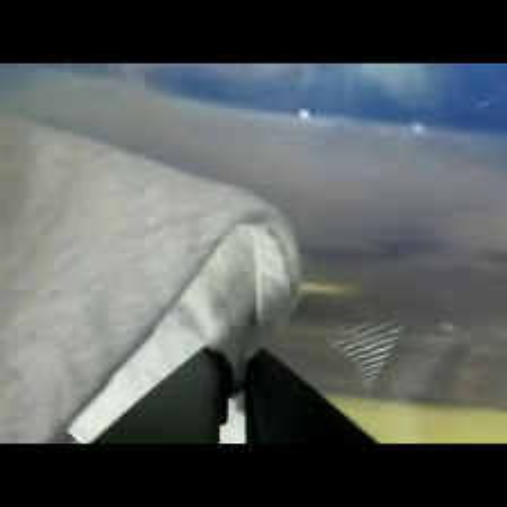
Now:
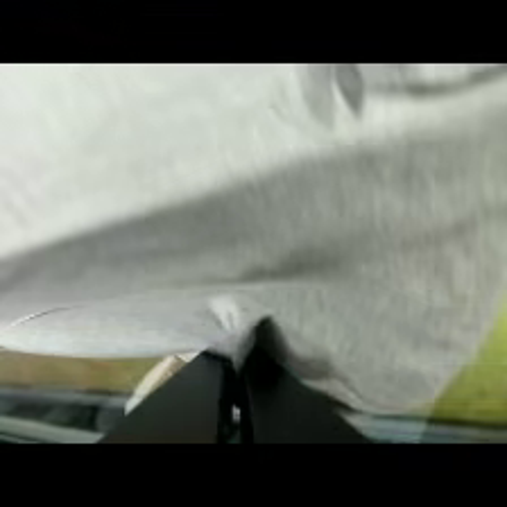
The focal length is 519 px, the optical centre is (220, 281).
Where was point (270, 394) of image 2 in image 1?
on the gripper
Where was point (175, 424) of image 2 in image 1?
on the gripper
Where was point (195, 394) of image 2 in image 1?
on the gripper
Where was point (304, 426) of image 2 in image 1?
on the gripper
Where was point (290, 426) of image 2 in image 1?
on the gripper
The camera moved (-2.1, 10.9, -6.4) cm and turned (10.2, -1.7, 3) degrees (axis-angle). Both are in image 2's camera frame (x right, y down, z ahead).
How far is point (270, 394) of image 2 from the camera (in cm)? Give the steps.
In image 1: it moves with the camera, so can't triangulate
Depth ≈ 12.1 cm
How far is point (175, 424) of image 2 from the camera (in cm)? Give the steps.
In image 1: it moves with the camera, so can't triangulate
Depth ≈ 10.5 cm
